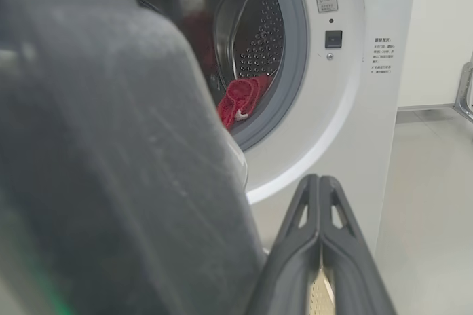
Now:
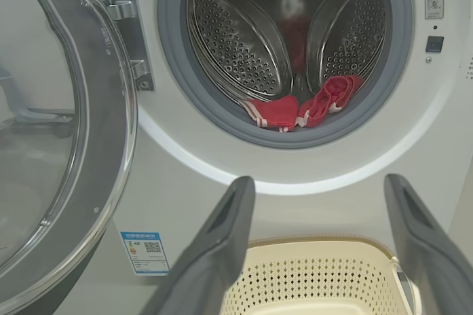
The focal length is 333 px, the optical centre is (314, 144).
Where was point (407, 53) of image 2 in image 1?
[306, 51]
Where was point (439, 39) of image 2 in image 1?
[337, 33]
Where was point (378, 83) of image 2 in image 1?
[280, 86]
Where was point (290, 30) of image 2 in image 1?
[194, 26]
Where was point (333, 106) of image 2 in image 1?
[238, 113]
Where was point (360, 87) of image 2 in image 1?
[262, 91]
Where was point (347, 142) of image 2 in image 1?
[258, 151]
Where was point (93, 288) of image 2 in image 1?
out of view
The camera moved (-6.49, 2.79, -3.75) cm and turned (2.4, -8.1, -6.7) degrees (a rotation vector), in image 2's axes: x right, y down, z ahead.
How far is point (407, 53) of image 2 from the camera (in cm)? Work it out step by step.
Match in image 1: (306, 51)
Lens distortion: small
Without the rotation = (306, 51) rotated by (-2.4, 8.1, 6.7) degrees = (363, 68)
Parallax in x = 363 - 407 = -44 px
Pixels from centre = 363 - 314 = 49 px
Depth = (focal length * move right - pixels from centre * move ahead) / parallax = (333 * (-6.49) - 49 * (-3.75)) / (-44) = (-2161.17 - (-183.75)) / (-44) = -1977.42 / (-44) = 44.9 cm
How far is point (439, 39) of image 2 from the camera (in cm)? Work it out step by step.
Match in image 1: (337, 33)
Lens distortion: small
Without the rotation = (337, 33) rotated by (-2.4, 8.1, 6.7) degrees = (397, 52)
Parallax in x = 397 - 439 = -42 px
Pixels from centre = 397 - 314 = 83 px
Depth = (focal length * move right - pixels from centre * move ahead) / parallax = (333 * (-6.49) - 83 * (-3.75)) / (-42) = (-2161.17 - (-311.25)) / (-42) = -1849.92 / (-42) = 44.0 cm
